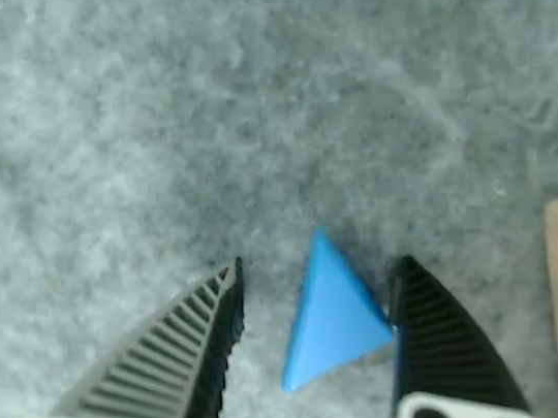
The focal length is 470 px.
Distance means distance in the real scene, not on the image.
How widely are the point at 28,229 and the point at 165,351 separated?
0.164ft

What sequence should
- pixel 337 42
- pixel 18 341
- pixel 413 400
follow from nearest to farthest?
pixel 413 400 → pixel 337 42 → pixel 18 341

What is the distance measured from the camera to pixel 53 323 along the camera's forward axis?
0.125 meters

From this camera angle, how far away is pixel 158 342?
0.094 metres

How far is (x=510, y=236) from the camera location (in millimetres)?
117

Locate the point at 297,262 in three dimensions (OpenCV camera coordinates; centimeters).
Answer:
(0.5, 1.4, 11.9)

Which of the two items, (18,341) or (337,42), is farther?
(18,341)

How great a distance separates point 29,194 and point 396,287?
89 millimetres

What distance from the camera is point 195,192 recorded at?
0.112 m

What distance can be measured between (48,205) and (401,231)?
0.086 metres

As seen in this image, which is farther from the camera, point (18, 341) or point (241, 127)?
point (18, 341)

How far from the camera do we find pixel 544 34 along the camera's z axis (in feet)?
0.323

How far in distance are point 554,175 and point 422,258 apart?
3.7cm

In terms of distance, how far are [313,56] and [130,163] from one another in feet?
0.157

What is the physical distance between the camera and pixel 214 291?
11.2 centimetres

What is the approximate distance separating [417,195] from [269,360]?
6.1 centimetres

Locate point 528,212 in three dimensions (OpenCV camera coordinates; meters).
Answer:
(0.062, 0.001, 0.114)

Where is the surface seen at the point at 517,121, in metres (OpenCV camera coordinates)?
(0.054, -0.020, 0.106)

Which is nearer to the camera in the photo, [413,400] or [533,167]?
[413,400]

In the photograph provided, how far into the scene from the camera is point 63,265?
11.9 centimetres

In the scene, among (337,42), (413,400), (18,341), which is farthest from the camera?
(18,341)

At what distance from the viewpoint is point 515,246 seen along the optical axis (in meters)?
0.118

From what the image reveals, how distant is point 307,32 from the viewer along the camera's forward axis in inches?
3.89
